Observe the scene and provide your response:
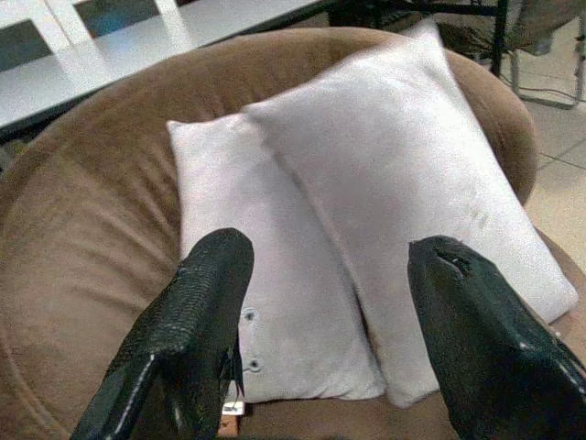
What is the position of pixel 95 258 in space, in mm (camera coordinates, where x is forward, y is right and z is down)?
(514, -282, 53)

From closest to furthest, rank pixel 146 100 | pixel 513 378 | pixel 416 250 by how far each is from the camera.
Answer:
pixel 513 378 < pixel 416 250 < pixel 146 100

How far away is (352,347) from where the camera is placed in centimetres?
47.6

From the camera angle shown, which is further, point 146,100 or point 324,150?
point 146,100

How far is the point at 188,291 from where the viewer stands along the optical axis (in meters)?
0.07

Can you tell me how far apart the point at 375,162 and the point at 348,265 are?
137 millimetres

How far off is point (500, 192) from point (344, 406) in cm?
34.0

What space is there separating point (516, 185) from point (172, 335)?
2.233ft

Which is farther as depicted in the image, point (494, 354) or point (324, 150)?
point (324, 150)

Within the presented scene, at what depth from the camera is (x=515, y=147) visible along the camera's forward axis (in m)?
0.59

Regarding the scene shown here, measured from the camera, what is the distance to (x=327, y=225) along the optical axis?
0.50 meters

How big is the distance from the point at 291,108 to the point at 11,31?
105.6 centimetres

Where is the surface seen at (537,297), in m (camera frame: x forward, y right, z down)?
(0.472, 0.305, 0.097)

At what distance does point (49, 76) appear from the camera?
0.85 meters

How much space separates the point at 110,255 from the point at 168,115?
0.796 feet

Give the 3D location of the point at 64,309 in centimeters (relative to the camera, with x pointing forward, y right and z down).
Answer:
(45.5, -28.8, 10.9)

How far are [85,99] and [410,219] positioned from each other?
604 mm

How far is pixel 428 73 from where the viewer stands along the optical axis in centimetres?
50.1

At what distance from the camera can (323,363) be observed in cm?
45.9

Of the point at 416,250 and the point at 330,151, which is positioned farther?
the point at 330,151

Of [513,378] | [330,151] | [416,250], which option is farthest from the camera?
[330,151]

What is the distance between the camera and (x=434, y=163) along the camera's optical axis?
467 millimetres

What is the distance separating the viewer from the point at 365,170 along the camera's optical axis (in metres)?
0.47
